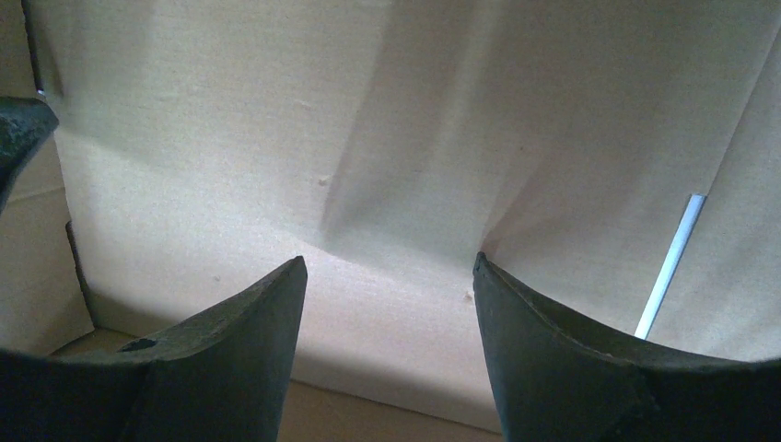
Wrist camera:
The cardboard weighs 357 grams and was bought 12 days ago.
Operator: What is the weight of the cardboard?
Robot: The cardboard weighs 357 grams.
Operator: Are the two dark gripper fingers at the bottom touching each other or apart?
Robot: Apart, with a gap between them
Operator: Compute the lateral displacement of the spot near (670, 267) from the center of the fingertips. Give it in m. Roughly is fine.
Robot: Right: 0.09 metres
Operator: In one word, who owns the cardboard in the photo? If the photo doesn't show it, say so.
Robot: Unknown
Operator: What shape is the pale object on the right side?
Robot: Long, thin and straight
